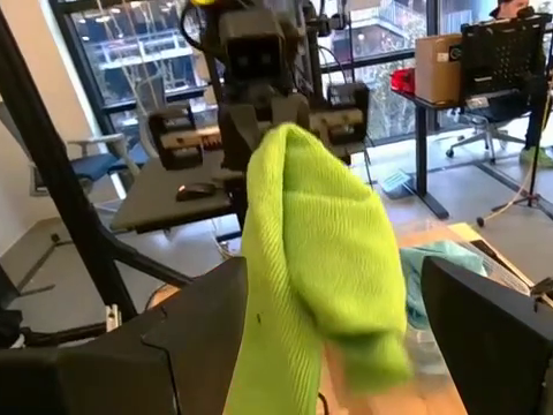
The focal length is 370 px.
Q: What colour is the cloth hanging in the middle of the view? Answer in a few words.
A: Bright lime green
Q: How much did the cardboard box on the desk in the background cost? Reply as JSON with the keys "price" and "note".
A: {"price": null, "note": "The photo doesn't show what the box cost."}
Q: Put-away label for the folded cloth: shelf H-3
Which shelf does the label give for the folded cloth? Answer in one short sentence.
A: The label says the folded cloth goes on shelf H-3.
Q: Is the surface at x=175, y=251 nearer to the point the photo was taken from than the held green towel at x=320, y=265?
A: no
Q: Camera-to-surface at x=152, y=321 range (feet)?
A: Maybe 0.2ft.
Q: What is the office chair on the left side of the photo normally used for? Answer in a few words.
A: Sitting on
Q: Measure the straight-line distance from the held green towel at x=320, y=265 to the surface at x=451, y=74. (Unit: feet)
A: Roughly 7.8ft in a straight line.
